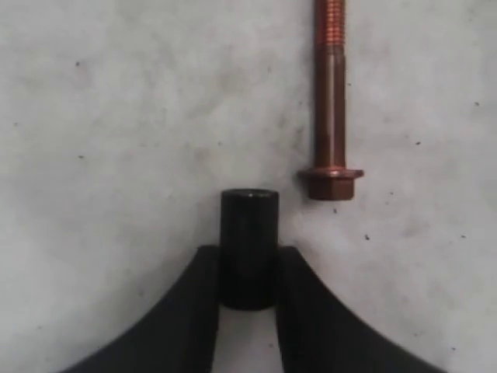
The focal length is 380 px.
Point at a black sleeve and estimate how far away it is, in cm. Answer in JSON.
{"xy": [249, 233], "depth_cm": 10.8}
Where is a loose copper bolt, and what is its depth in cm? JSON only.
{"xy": [329, 100], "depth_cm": 12.1}
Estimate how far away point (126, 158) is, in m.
0.119
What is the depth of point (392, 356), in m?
0.065
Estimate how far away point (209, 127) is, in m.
0.125
